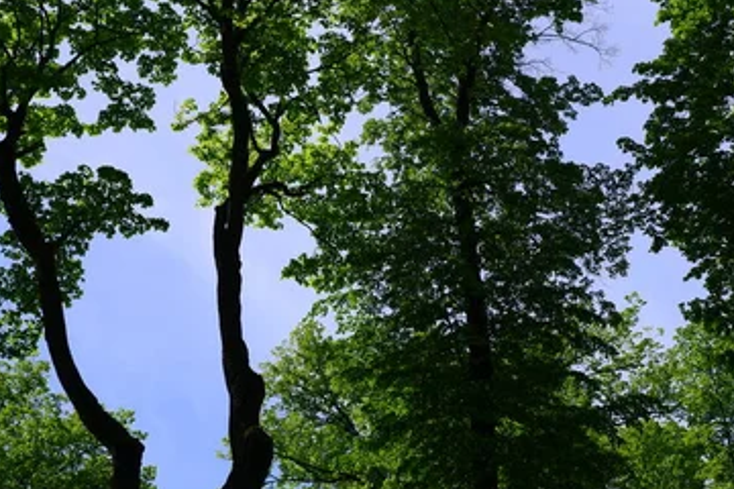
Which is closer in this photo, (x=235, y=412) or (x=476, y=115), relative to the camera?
(x=235, y=412)

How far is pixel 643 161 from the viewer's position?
2023 centimetres

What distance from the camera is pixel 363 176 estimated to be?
753 inches

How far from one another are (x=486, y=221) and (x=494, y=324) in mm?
2073

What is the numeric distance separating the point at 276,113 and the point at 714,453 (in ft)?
61.5

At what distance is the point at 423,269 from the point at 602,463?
4.75m

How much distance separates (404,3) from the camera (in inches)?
647

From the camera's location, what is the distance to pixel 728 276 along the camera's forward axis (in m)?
18.8

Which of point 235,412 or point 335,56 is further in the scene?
point 335,56

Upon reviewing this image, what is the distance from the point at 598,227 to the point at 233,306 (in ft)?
34.5

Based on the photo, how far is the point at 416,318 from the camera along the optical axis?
19.8m

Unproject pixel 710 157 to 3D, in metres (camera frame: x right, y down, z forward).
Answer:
(6.21, -1.57, 19.41)

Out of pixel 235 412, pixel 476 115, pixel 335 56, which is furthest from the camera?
pixel 476 115

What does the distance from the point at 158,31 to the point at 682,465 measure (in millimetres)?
17995

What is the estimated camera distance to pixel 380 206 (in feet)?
63.6

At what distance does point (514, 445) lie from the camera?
18559 mm

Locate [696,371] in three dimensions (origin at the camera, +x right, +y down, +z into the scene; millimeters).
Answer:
(9544, 3692, 31029)

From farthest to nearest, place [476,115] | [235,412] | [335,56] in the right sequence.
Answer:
[476,115] → [335,56] → [235,412]

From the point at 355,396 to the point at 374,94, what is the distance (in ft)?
21.4

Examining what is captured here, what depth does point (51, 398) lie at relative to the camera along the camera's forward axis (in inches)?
1298

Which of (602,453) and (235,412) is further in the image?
(602,453)

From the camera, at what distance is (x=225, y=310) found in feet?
40.8

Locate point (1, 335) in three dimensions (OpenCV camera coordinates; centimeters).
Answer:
(-507, 126, 1520)
